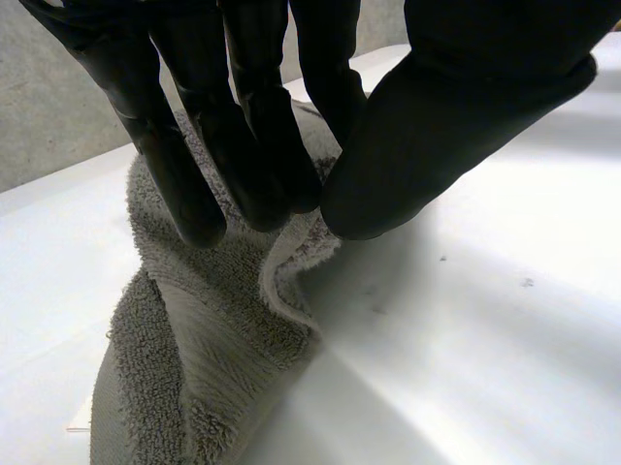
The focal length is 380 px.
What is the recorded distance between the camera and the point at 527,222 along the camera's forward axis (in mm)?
249

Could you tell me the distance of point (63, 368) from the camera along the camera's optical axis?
0.816 feet

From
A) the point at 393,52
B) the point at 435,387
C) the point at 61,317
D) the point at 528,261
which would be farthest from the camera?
the point at 393,52

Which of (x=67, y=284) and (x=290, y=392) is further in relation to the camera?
(x=67, y=284)

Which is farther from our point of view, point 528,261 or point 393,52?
point 393,52

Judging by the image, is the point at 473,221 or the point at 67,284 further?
the point at 67,284

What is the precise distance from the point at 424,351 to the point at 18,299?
353 mm

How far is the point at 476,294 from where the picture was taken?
0.206m

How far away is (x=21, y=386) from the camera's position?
0.803 feet

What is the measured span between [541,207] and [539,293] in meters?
0.087

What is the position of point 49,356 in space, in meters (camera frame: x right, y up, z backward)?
(-0.182, -0.084, -0.263)

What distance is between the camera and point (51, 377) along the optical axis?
0.245 metres

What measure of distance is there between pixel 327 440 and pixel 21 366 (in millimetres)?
230

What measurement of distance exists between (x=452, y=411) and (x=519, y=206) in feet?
0.547

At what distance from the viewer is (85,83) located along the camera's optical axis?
2.152ft

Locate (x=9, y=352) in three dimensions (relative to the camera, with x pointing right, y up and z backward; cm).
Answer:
(-22.2, -8.6, -27.7)

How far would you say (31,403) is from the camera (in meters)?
0.230

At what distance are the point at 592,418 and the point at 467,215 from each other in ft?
0.487

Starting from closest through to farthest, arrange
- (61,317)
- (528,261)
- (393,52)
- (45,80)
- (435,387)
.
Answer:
(435,387) < (528,261) < (61,317) < (45,80) < (393,52)

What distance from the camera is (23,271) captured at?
0.384 metres

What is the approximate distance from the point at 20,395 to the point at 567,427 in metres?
0.297

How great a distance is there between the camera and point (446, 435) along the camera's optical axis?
0.151 meters

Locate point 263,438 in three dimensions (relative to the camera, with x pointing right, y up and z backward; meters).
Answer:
(-0.020, -0.086, -0.161)
